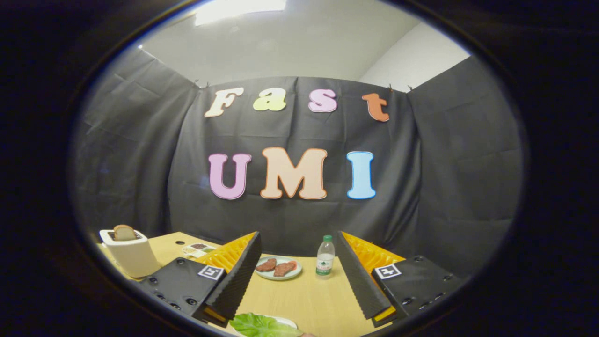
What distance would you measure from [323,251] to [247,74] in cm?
247.8

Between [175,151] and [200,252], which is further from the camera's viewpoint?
[175,151]

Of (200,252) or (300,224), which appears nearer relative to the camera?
(200,252)

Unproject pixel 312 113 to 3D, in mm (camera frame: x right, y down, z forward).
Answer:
(54, -423, 860)

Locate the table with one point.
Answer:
(309, 299)

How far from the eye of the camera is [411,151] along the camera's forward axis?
777 millimetres

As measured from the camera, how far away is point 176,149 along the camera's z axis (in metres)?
0.815

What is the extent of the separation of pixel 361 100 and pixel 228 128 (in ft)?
2.910

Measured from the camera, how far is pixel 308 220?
2.640 feet

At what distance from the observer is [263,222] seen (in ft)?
2.631

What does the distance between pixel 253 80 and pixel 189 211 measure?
1157mm

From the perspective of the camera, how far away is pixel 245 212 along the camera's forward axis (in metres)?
0.805

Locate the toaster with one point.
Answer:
(133, 255)

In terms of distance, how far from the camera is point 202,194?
80.6 centimetres

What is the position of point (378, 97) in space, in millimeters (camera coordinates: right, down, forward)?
(528, -623, 862)

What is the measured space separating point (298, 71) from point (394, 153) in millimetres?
1889

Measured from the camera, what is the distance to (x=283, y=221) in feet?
2.637

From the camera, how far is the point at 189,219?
2.563 feet
